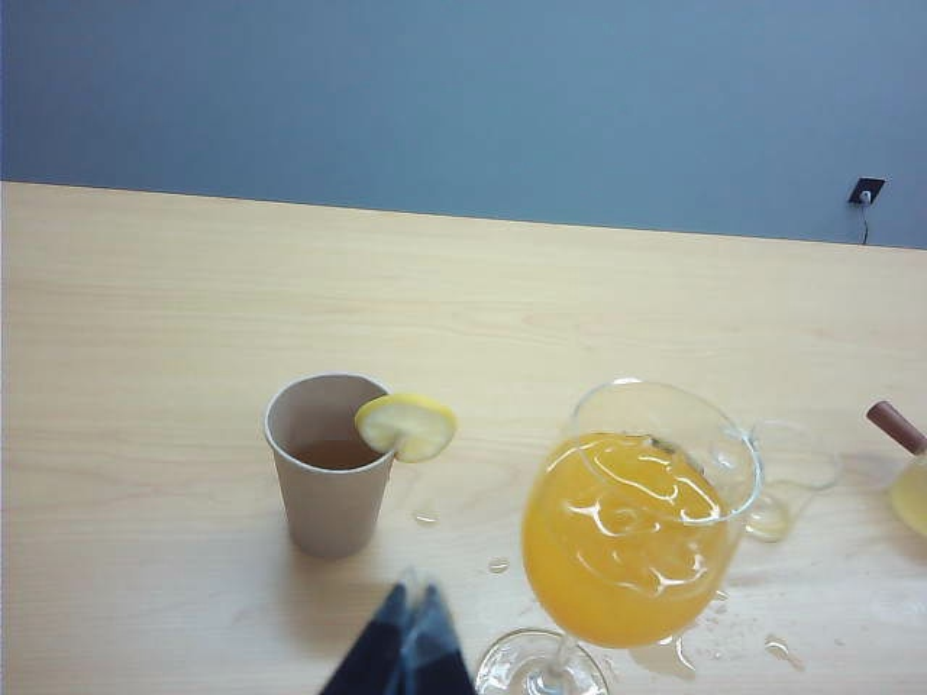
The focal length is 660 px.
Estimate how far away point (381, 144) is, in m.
1.647
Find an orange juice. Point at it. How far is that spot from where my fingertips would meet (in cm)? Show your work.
Where the fingertips would meet: pixel (411, 612), depth ≈ 9.5 cm
Orange juice: pixel (629, 542), depth ≈ 23.9 cm
Forward = object depth - fingertip depth = 23.9 - 9.5 = 14.4 cm
Right of the fingertips ≈ 6.5 cm
Down from the fingertips ≈ 3.2 cm
Distance = √(forward² + right² + down²) = √(14.4² + 6.5² + 3.2²) = 16.1 cm
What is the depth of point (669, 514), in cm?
25.5
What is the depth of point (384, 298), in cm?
60.1
